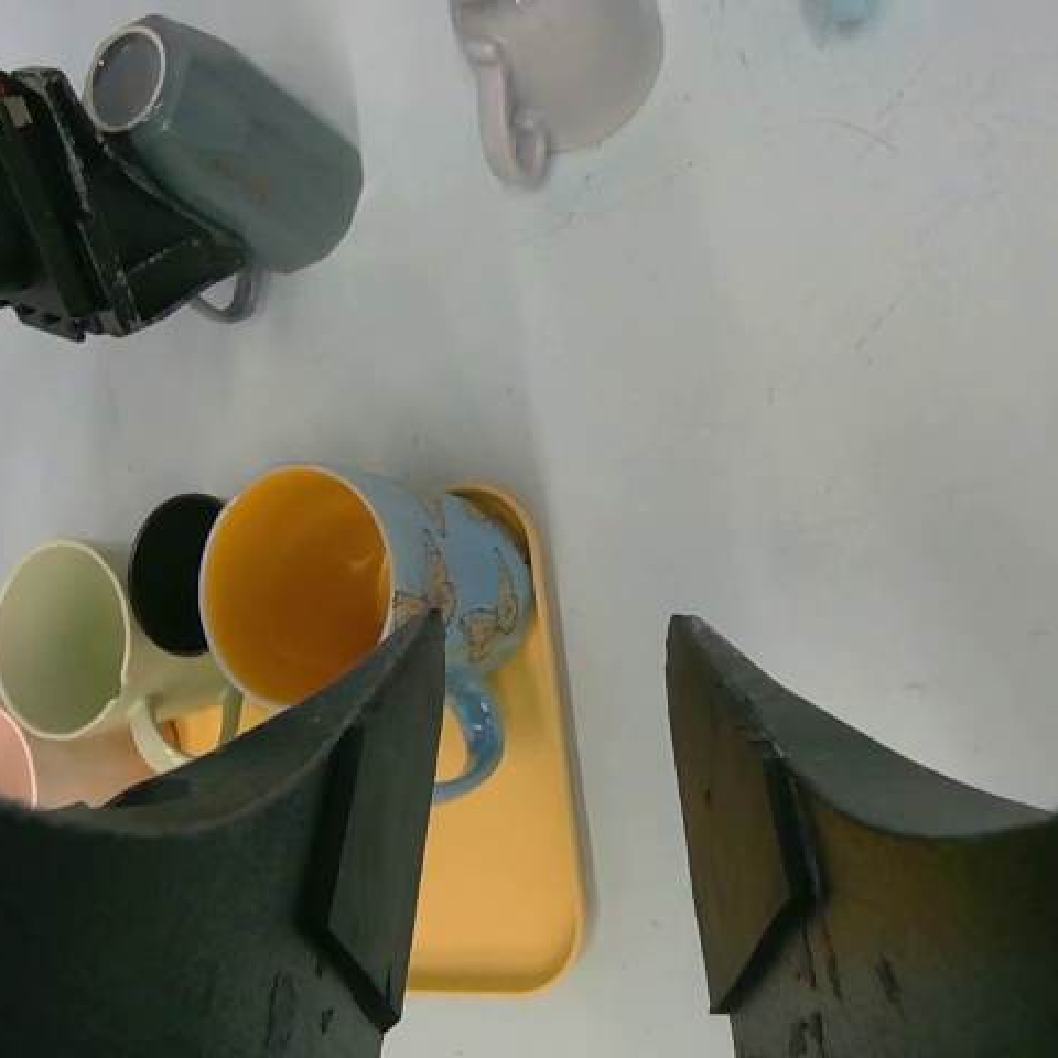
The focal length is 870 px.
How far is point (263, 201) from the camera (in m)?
0.400
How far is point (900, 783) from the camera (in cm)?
7.7
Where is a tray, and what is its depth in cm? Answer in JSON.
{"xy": [543, 640], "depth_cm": 37.1}
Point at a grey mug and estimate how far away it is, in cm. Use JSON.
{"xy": [232, 144], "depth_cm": 37.4}
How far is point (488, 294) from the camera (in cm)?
40.8
